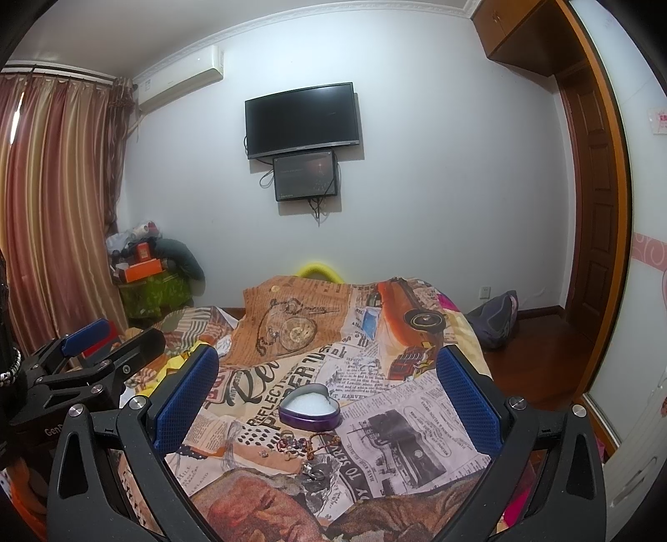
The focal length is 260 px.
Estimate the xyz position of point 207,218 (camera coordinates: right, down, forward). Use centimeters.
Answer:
(-86.0, -41.8, 172.5)

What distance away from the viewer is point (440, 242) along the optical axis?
1.562 metres

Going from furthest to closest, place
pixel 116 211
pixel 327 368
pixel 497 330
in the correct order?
pixel 116 211 > pixel 497 330 > pixel 327 368

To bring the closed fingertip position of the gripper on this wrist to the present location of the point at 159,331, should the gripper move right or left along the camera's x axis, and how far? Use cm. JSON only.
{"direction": "left", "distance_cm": 10.5}

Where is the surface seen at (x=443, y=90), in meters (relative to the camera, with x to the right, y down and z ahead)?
(0.793, -1.238, 1.254)

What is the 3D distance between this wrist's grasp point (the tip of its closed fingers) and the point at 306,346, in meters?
0.655

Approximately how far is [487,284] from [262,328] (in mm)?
1583

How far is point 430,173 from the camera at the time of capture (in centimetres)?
144.4

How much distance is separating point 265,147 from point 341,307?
3.874ft

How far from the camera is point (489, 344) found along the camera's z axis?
1337 millimetres

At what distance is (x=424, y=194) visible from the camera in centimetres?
149.2

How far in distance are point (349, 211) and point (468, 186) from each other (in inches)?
32.35

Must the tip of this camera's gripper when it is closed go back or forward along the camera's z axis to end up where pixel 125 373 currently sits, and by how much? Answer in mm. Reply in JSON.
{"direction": "back", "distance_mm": 32}

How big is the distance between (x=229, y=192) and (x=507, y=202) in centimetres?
193.9

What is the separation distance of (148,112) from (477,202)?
2.745m

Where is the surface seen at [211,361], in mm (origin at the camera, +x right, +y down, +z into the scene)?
(-50, 38, 102)

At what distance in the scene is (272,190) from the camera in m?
1.617

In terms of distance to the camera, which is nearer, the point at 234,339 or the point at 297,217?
the point at 234,339

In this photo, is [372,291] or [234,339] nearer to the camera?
[234,339]

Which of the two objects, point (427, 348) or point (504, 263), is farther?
point (504, 263)

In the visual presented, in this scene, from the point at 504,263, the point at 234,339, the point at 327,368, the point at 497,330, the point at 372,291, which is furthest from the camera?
the point at 504,263

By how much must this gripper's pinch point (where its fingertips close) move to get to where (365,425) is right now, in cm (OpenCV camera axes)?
(6.5, 20.5, 23.5)

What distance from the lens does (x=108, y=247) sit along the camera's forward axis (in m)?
1.462

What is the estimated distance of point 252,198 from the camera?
1.648 metres

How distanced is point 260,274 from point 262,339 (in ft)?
3.397

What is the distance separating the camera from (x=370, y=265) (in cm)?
167.7

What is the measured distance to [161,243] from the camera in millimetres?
1538
